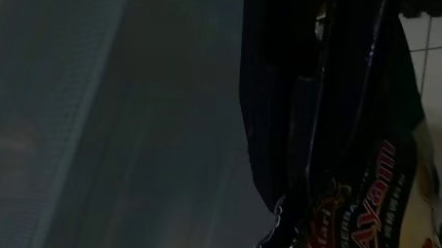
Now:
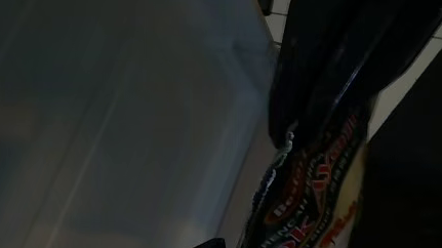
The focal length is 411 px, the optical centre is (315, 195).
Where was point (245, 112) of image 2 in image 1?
hidden
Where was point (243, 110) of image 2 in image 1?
hidden
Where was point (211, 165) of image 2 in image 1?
hidden
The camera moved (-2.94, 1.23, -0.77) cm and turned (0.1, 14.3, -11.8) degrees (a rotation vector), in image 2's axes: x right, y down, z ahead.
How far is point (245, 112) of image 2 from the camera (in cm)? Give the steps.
In image 1: hidden, so can't triangulate
Estimated depth ≈ 45.5 cm
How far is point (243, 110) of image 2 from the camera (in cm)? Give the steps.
In image 1: hidden, so can't triangulate
Estimated depth ≈ 45.3 cm
